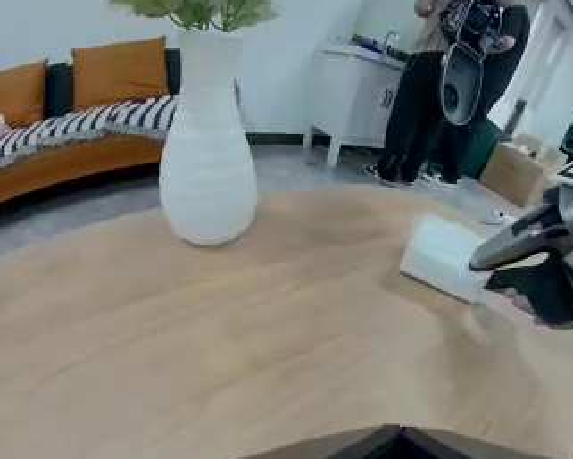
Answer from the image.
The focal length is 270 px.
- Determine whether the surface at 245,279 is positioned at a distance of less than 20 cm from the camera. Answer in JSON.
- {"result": false}
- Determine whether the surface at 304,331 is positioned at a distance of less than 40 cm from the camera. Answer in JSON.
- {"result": true}
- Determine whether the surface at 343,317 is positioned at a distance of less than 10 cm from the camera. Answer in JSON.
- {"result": false}
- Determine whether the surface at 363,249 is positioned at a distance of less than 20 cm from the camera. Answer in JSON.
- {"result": false}
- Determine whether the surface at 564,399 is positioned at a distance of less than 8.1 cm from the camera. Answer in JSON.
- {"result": false}
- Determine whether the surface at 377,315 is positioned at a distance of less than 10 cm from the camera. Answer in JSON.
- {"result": false}
